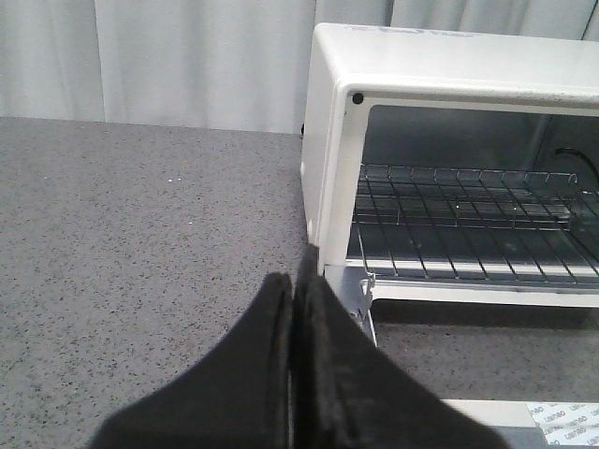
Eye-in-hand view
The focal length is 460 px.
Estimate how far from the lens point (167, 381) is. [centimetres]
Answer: Roughly 33.2 centimetres.
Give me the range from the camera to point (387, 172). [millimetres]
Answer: 544 millimetres.
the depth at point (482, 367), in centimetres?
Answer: Maybe 36.1 centimetres.
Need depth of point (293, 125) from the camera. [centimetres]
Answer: Looks like 74.9 centimetres.
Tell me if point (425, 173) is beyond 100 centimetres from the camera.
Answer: nope
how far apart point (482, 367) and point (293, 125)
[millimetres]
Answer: My estimate is 489 millimetres.
